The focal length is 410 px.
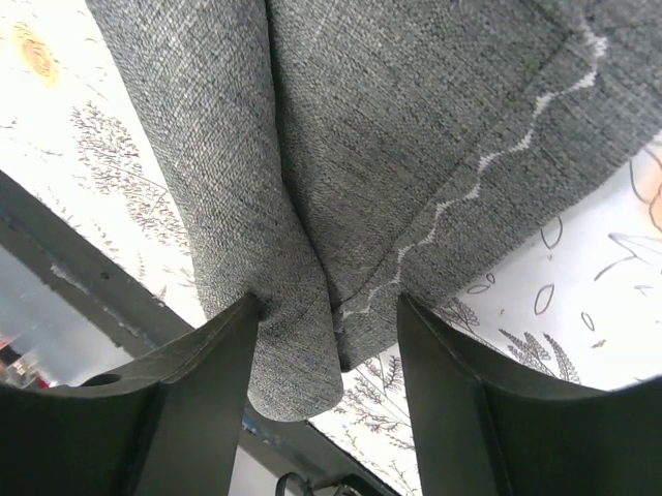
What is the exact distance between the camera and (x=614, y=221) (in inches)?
3.97

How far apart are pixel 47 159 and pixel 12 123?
0.025 metres

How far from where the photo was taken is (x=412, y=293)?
0.145 m

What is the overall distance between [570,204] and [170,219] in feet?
0.560

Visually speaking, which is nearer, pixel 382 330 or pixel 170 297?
pixel 382 330

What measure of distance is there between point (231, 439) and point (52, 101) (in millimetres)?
182

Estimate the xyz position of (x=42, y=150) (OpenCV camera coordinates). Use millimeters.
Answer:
(-160, -57, 223)

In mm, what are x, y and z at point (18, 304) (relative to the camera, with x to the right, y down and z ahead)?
(-356, 59, 456)

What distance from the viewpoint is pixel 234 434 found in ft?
0.364

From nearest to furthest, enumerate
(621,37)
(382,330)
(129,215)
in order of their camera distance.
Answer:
(621,37)
(382,330)
(129,215)

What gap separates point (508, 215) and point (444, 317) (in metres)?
0.051

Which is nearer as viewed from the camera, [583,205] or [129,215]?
[583,205]

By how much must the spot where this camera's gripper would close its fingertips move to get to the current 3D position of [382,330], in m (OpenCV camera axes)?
(0.022, 0.012, 0.014)

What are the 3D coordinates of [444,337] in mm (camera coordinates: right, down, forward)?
(28, 21, 100)

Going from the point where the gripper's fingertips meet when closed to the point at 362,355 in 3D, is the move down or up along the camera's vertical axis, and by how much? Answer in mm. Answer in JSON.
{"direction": "down", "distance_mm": 26}

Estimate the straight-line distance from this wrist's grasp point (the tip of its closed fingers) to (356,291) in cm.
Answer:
1.5

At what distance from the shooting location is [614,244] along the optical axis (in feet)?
0.342

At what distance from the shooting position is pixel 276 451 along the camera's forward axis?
1.033ft

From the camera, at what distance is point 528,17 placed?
85 mm

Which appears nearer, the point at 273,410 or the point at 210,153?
the point at 210,153

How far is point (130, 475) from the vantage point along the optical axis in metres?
0.060

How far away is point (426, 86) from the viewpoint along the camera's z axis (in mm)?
103

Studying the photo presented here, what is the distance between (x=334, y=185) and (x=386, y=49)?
4.6cm

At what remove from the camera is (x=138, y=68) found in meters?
0.110

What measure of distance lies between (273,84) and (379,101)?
0.036m

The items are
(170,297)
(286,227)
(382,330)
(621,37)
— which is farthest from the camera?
(170,297)

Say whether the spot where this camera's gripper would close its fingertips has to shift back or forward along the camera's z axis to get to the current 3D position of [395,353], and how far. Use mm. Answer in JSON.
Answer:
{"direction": "forward", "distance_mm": 24}
